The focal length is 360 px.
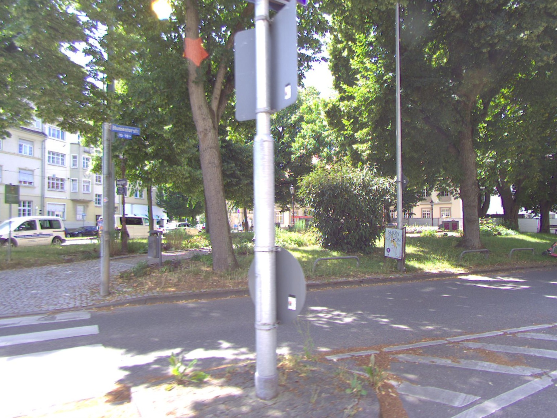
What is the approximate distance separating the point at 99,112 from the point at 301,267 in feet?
31.0

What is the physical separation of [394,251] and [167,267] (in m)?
6.48

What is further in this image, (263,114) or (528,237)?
(528,237)

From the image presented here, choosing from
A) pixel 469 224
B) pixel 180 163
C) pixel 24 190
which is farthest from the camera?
pixel 24 190

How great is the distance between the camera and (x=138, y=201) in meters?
61.0

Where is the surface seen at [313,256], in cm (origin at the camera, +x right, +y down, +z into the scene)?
(96, 125, 982)

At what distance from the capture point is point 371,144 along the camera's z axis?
585 inches

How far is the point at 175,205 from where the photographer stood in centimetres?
5847

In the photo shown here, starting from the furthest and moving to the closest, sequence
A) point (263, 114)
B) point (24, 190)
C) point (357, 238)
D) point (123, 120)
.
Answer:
point (24, 190) → point (357, 238) → point (123, 120) → point (263, 114)

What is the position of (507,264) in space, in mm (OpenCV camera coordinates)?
(7862, 1824, 12364)

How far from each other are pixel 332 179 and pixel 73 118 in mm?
10350

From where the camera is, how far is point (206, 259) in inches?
362

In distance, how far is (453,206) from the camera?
5167cm

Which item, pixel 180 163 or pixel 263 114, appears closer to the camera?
pixel 263 114

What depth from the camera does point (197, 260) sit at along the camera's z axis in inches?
379

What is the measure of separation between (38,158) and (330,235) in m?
43.4

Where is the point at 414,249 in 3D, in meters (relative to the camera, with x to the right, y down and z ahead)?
(5.25, 1.51, 13.91)

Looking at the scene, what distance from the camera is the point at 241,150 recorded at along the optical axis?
88.9ft

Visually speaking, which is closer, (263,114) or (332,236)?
(263,114)

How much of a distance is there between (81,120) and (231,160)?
40.2 ft

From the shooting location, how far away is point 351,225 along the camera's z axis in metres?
13.5

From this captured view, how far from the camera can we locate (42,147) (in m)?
43.6

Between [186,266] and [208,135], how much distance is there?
10.1 ft
